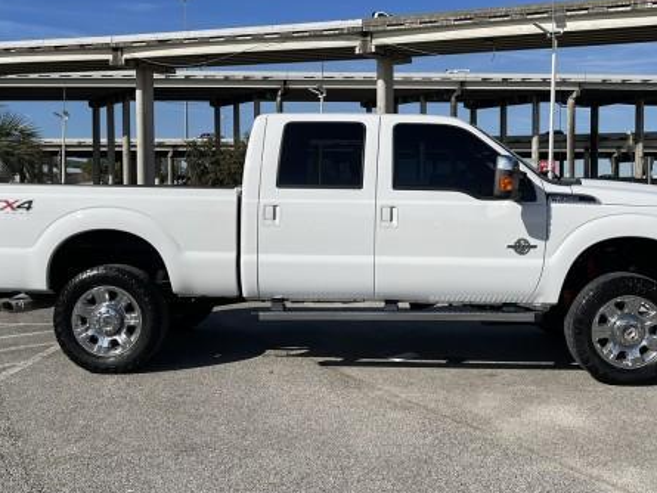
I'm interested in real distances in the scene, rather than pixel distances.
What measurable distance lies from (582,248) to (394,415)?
208cm

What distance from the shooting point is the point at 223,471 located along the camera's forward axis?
4.43m

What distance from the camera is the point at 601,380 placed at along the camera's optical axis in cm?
619

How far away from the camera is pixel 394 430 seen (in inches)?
201

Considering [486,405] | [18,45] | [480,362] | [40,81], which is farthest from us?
[40,81]

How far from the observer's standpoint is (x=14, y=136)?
23989 mm

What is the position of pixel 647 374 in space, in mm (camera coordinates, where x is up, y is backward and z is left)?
(-999, -6076, -2496)

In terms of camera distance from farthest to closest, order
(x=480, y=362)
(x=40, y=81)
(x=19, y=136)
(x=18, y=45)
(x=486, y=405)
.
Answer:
(x=40, y=81) → (x=18, y=45) → (x=19, y=136) → (x=480, y=362) → (x=486, y=405)

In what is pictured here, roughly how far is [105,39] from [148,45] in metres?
2.83

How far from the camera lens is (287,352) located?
7408 millimetres

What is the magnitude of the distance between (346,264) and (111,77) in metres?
70.4

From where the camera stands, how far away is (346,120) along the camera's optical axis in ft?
21.1

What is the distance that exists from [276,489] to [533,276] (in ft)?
9.78

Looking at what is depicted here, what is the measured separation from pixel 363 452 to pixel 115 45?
1989 inches

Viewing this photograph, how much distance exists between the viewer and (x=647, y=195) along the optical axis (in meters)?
6.24

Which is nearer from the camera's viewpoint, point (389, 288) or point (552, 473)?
point (552, 473)

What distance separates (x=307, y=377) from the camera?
648cm

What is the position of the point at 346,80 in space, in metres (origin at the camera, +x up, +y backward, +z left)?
(16.25, -75.85, -1.74)

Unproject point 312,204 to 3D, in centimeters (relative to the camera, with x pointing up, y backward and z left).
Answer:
(34, -630, 13)

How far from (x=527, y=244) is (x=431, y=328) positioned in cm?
257

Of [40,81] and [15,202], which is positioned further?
[40,81]

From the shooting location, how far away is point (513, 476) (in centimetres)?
435

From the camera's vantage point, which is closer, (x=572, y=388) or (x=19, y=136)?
(x=572, y=388)
